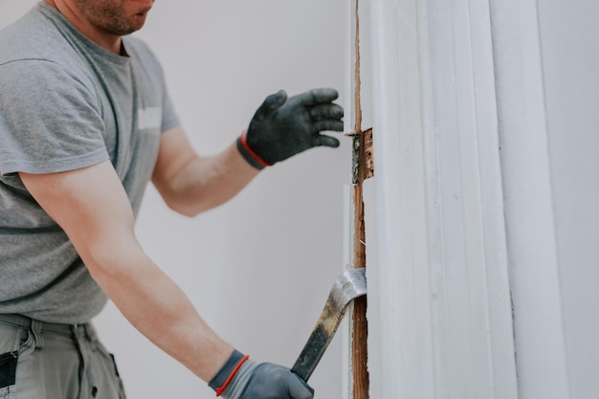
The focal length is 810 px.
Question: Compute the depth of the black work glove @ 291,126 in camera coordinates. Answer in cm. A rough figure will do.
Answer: 154

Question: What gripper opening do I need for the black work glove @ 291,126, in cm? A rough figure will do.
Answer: 12

